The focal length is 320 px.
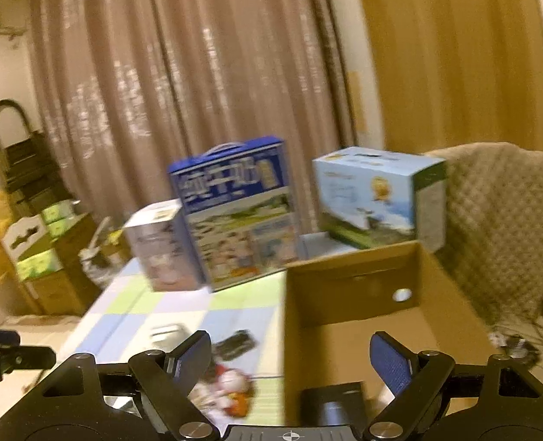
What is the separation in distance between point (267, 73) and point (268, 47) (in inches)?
5.42

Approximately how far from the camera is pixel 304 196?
1571 millimetres

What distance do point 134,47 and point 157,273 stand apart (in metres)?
1.38

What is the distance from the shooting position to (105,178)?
1.78 meters

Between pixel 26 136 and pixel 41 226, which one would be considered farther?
pixel 26 136

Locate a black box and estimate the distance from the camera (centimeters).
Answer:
(335, 401), 32.4 centimeters

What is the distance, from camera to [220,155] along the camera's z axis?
0.60 m

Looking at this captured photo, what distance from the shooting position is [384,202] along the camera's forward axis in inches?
23.03

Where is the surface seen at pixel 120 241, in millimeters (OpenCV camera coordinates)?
(-633, 74, 1259)

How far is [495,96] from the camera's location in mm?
615

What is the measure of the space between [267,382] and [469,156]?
65.2 centimetres

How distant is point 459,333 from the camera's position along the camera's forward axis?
0.32 m

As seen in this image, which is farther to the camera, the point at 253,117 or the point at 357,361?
the point at 253,117

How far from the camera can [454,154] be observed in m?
0.66

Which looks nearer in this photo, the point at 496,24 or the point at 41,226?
the point at 496,24

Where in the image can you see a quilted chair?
[504, 228]

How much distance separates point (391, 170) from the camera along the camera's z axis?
0.55 metres

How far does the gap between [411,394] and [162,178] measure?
1.84m

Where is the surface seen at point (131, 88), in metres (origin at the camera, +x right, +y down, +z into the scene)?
(-0.755, -0.733, 1.551)
